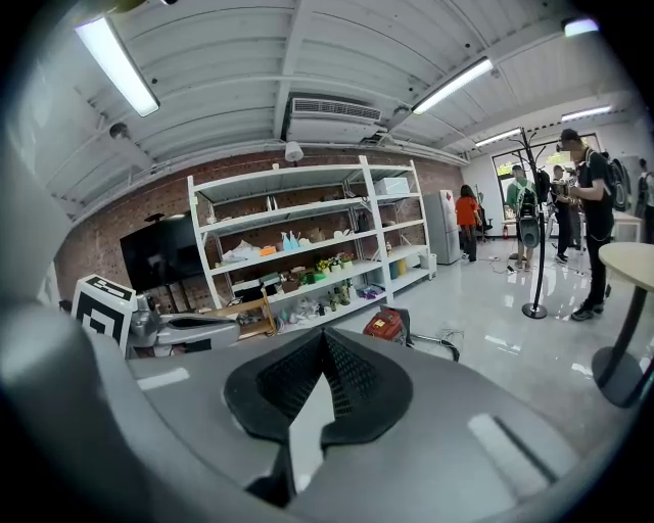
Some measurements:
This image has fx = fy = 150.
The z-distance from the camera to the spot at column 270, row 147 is 182 centimetres.
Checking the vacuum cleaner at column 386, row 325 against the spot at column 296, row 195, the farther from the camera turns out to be the spot at column 296, row 195.
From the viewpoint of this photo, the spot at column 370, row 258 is 234 centimetres away.
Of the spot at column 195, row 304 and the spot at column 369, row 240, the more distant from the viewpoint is the spot at column 369, row 240.
